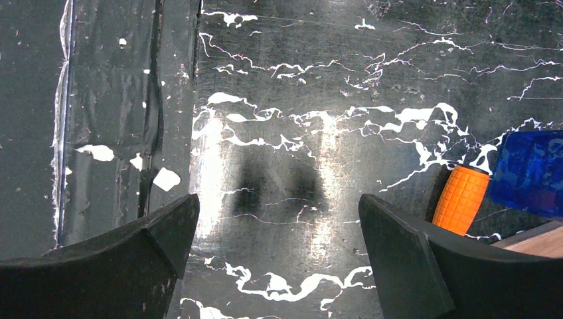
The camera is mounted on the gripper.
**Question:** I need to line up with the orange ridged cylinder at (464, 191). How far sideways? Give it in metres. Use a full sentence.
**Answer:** Compared with the fingertips, the orange ridged cylinder at (464, 191) sits off to the side by 0.139 m right.

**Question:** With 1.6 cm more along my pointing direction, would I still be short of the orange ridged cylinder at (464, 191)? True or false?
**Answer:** true

